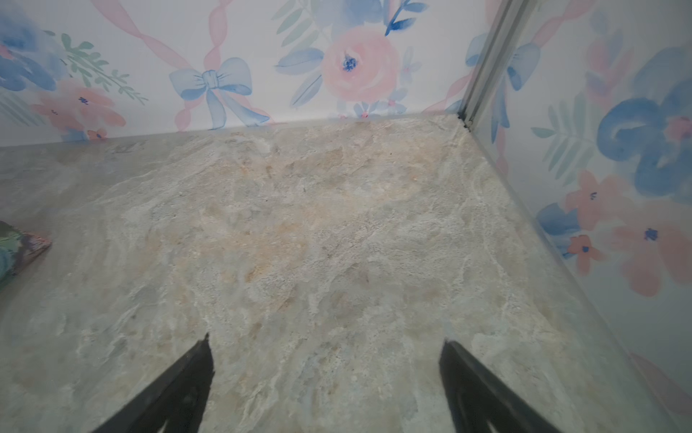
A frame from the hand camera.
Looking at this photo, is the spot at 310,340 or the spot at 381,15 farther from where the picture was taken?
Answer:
The spot at 381,15
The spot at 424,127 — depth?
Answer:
~46.3 cm
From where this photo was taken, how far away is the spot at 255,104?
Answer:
~48.2 cm
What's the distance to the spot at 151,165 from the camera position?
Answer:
~42.8 cm
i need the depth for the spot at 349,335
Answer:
~26.2 cm
